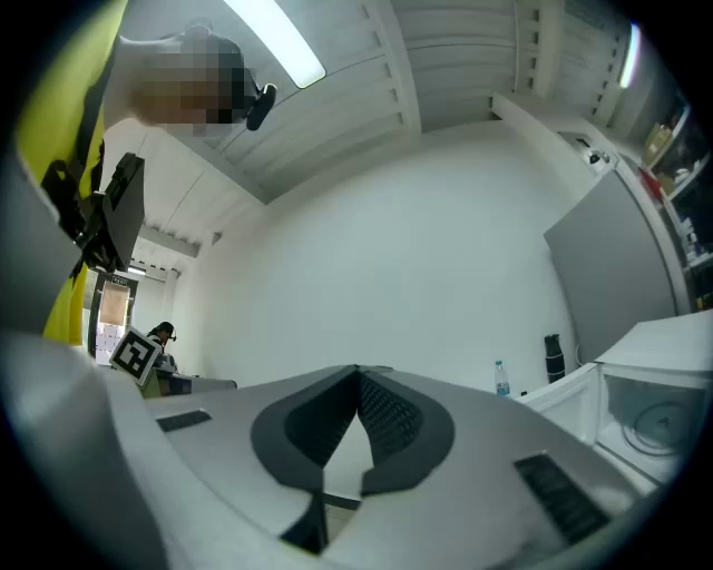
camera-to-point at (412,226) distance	94.8 centimetres
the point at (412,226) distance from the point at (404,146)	85.3 centimetres
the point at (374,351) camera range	83.9 centimetres
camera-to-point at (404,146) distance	116.2 centimetres
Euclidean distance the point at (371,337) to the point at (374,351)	7.2 centimetres
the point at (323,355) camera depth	92.7 centimetres
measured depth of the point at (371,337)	86.4 centimetres
